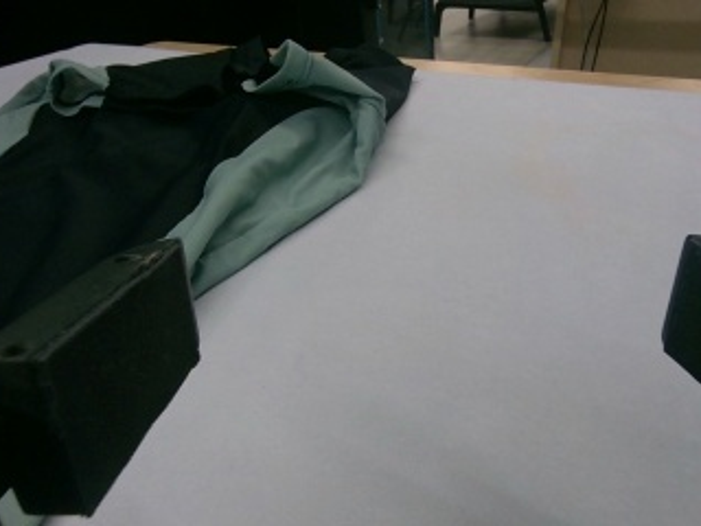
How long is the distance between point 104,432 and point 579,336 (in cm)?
15.6

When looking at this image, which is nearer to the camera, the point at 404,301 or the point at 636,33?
the point at 404,301

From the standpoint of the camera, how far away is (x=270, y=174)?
260 mm

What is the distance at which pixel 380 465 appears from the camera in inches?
5.62

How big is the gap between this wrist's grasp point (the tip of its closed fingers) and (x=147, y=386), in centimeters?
6.3

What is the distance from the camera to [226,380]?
18.0 cm

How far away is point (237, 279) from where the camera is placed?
227 millimetres

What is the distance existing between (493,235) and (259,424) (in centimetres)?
13.7

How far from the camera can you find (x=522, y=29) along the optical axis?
10.681ft

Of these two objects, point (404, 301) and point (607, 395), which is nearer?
point (607, 395)

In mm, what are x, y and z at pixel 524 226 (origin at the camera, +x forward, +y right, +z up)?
(229, 86, 18)

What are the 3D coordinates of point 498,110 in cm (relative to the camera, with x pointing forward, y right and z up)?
(34.9, 11.2, 11.5)

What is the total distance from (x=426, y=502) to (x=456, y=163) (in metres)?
0.209

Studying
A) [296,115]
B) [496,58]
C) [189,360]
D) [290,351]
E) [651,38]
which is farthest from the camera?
[496,58]

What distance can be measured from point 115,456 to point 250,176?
0.193 meters

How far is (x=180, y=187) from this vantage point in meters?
0.284

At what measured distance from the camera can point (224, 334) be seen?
199mm

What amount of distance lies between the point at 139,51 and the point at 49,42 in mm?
423

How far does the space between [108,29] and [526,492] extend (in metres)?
1.153

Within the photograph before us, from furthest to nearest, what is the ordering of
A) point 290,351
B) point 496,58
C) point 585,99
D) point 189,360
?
point 496,58 → point 585,99 → point 290,351 → point 189,360

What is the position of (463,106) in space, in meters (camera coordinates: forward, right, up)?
(0.363, 0.088, 0.122)

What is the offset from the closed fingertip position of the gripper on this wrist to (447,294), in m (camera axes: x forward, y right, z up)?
(0.087, 0.022, -0.007)

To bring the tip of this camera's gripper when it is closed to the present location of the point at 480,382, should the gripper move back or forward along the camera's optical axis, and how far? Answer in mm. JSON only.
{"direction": "forward", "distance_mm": 50}

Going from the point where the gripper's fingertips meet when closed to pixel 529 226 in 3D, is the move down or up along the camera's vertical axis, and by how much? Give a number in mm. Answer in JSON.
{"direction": "up", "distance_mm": 24}

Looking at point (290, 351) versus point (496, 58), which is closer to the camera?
point (290, 351)

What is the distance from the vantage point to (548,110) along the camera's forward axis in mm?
338

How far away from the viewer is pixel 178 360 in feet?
0.283
